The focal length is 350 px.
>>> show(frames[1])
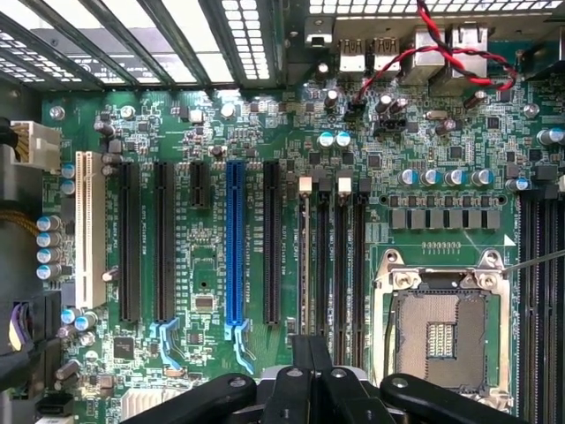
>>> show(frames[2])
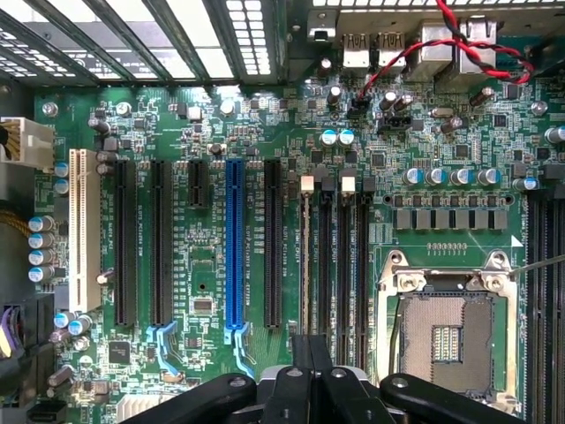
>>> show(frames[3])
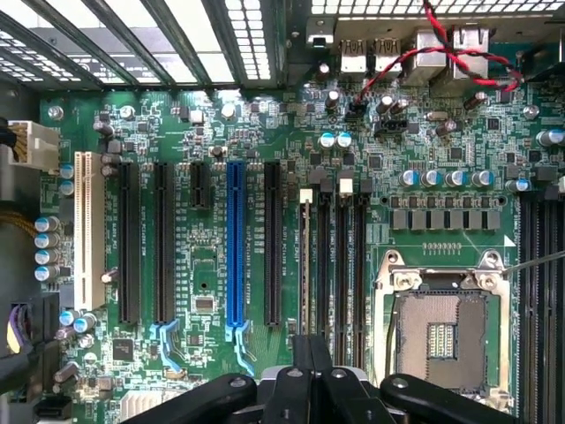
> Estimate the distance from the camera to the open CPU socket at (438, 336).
19.6 cm
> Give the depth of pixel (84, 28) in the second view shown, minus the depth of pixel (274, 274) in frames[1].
-5.7 cm
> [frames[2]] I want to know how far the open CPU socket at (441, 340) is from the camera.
19.0 cm
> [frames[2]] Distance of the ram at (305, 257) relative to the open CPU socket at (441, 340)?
8.8 cm
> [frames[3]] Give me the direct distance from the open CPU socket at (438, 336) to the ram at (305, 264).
8.6 cm
